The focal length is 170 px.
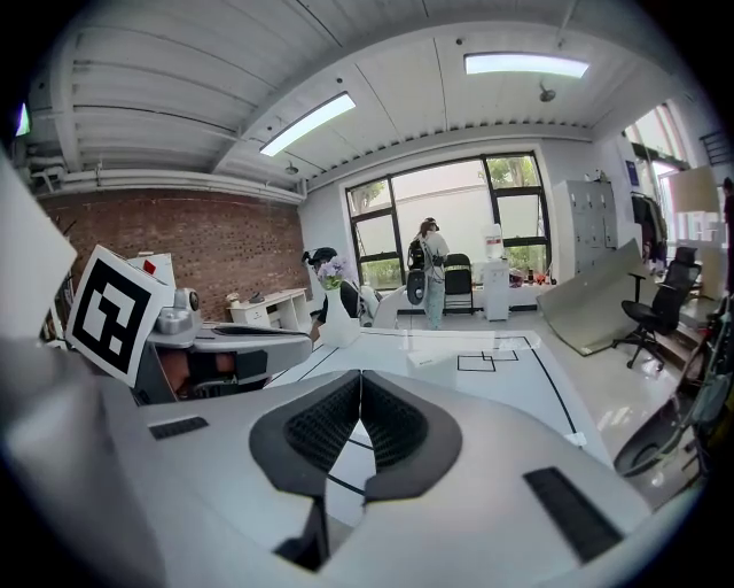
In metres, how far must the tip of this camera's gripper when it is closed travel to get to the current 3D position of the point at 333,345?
0.556

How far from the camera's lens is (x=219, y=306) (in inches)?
82.92

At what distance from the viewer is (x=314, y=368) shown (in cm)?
49.7

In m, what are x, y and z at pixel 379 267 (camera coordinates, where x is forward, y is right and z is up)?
(3.424, 0.300, 0.408)

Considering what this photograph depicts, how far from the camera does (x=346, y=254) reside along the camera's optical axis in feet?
10.906

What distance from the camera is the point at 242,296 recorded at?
245.8 centimetres

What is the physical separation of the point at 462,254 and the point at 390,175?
1.920m

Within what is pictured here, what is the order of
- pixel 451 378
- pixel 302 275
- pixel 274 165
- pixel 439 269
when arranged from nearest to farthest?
pixel 451 378 < pixel 439 269 < pixel 274 165 < pixel 302 275

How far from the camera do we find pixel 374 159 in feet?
8.350

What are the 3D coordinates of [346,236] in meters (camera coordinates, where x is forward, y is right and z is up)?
(3.254, -0.329, 0.992)

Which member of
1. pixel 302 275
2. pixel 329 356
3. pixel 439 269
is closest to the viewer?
pixel 329 356

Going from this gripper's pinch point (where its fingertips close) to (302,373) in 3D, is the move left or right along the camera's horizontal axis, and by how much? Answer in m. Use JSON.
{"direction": "left", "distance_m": 0.179}

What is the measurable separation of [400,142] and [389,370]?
3.206 meters

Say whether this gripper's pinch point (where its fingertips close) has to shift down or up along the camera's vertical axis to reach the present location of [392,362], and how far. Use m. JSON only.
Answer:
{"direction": "down", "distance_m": 0.165}

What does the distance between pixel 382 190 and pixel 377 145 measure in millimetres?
835

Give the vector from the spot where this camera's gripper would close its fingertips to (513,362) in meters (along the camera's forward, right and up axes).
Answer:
(0.241, 0.396, -0.142)

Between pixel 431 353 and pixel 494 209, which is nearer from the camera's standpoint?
pixel 431 353

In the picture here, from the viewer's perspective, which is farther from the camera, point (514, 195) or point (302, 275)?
point (302, 275)

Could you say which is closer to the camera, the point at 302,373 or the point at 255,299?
the point at 302,373

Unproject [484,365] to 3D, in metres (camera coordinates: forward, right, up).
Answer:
(0.373, 0.312, -0.203)

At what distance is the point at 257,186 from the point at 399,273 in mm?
2908

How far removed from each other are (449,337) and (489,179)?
9.916 feet

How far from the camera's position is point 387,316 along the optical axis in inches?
46.08

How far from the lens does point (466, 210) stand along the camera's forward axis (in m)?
2.518

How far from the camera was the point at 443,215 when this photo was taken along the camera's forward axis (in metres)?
2.703

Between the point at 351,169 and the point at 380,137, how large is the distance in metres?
0.803

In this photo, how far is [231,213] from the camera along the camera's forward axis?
2247 millimetres
